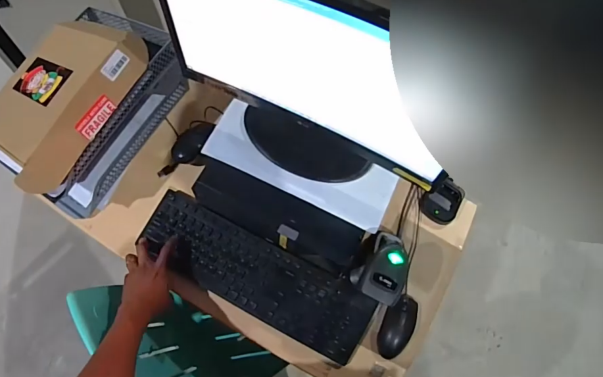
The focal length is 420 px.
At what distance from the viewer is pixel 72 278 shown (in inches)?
57.24

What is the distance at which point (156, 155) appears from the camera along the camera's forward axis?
0.796 meters

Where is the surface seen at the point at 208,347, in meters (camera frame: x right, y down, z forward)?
(-0.231, 0.406, 0.988)

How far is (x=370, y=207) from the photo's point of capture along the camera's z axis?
27.23 inches

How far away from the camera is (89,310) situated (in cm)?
62.8

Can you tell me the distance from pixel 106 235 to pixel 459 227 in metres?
0.687

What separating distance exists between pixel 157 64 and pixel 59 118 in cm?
21.4

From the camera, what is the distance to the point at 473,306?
1424 mm

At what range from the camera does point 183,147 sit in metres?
0.780

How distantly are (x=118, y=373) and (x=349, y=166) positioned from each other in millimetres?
491

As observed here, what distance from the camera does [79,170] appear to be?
2.102 ft

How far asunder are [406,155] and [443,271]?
275 mm

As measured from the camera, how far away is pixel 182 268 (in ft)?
2.296

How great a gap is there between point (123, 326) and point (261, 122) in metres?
0.412

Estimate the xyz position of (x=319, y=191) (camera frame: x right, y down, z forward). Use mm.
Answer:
(30, 5, 701)

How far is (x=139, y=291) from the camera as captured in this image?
58.0 centimetres

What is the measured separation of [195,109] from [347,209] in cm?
39.3

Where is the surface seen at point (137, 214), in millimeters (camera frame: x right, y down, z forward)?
(-309, 47, 744)
